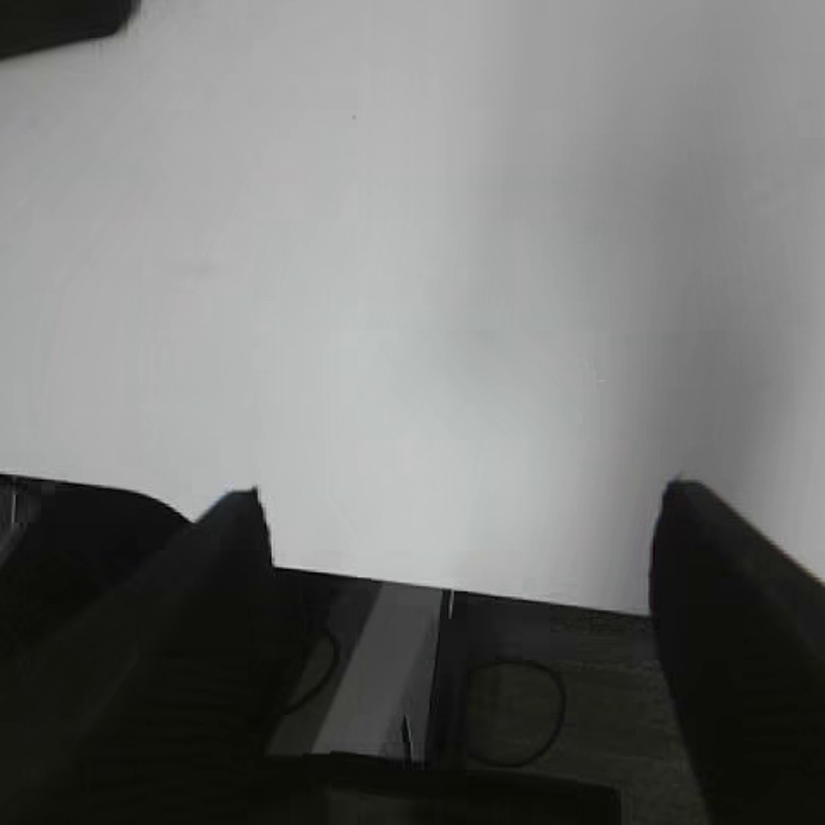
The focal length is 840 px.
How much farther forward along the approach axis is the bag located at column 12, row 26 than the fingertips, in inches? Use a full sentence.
Ignoring sideways offset, the bag located at column 12, row 26 is ahead of the fingertips along the gripper's axis by 9.1 in.
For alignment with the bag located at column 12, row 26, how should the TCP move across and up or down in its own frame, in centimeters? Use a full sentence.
Aligning the claw with the bag located at column 12, row 26 in gripper coordinates takes 15.5 cm to the left and 6.3 cm up.
